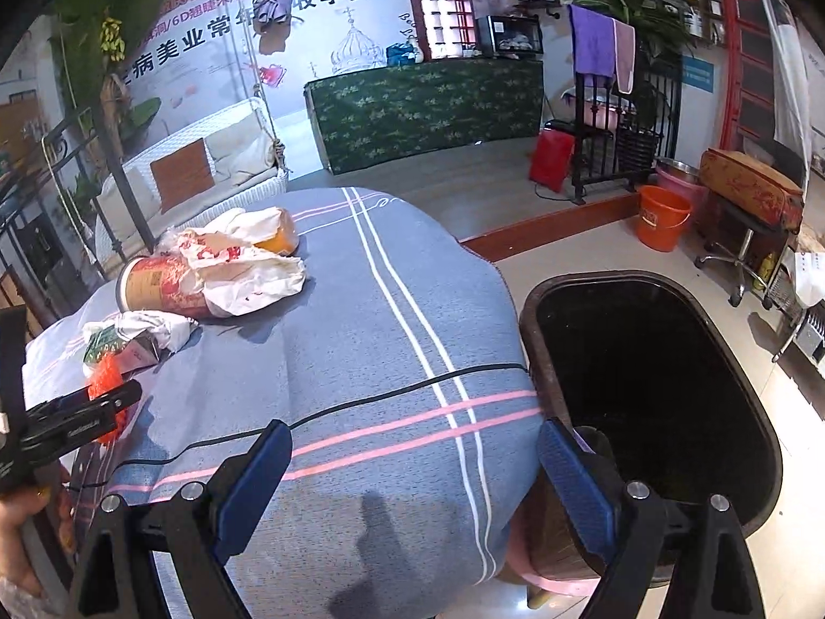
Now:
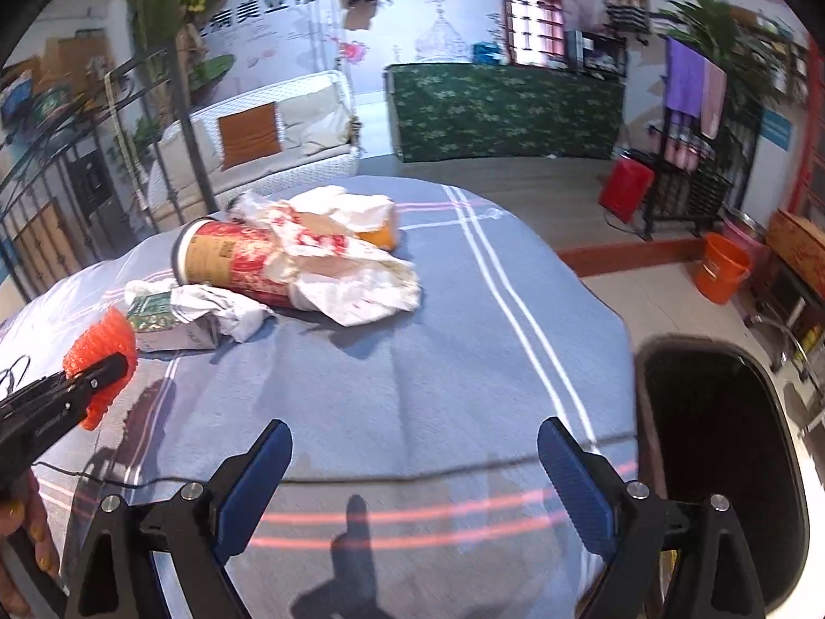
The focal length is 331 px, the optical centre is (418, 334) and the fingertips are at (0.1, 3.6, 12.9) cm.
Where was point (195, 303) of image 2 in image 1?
[134, 325]
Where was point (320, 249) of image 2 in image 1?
[215, 259]
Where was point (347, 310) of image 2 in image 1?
[240, 304]
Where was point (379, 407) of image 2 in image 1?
[272, 375]
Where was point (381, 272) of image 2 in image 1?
[270, 269]
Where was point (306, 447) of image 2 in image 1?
[219, 417]
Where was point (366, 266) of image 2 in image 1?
[255, 266]
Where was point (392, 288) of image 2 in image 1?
[278, 280]
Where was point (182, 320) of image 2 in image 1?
[125, 340]
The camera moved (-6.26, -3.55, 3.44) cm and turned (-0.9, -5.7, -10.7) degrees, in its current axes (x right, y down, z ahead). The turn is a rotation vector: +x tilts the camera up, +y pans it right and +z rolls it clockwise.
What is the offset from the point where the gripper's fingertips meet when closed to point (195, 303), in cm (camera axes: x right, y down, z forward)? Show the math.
Same point in image 1: (134, 325)
Lens distortion: too large to triangulate
Depth ≈ 21.5 cm
Right of the camera ≈ -17.4 cm
Down from the camera ≈ -2.4 cm
From the fingertips = (right, down, depth) − fingertips = (-17.4, -2.4, 21.5) − (0.1, 3.6, 12.9) = (-17.5, -6.0, 8.6) cm
Between the fingers? no
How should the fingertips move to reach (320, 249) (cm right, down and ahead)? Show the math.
Same point in image 1: (215, 259)
Lens distortion: too large to triangulate
Depth ≈ 21.2 cm
Right of the camera ≈ -6.7 cm
Down from the camera ≈ -5.8 cm
From the fingertips = (right, down, depth) − fingertips = (-6.7, -5.8, 21.2) − (0.1, 3.6, 12.9) = (-6.8, -9.4, 8.3) cm
Between the fingers? no
